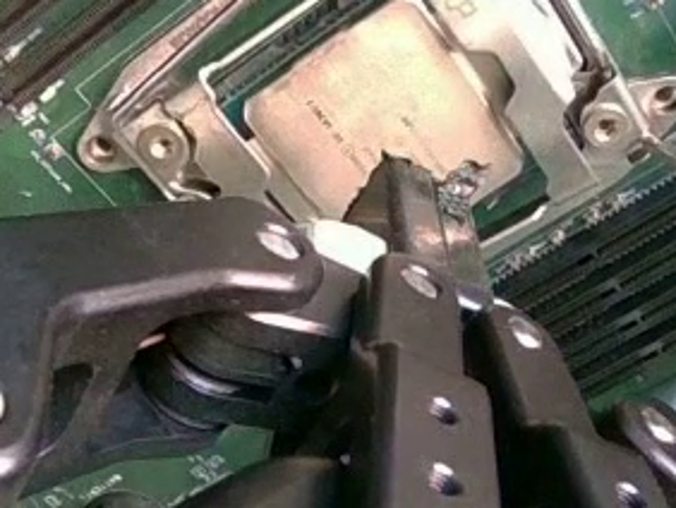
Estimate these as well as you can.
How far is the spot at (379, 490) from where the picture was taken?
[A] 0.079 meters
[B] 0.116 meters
A
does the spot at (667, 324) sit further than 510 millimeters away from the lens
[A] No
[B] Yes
A
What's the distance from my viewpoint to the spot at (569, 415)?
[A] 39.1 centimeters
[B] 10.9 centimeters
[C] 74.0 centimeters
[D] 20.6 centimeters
B
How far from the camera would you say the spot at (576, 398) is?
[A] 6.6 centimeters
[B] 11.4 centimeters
B
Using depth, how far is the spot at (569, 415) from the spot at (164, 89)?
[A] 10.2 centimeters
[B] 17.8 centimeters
A
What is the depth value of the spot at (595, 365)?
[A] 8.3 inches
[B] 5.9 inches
A
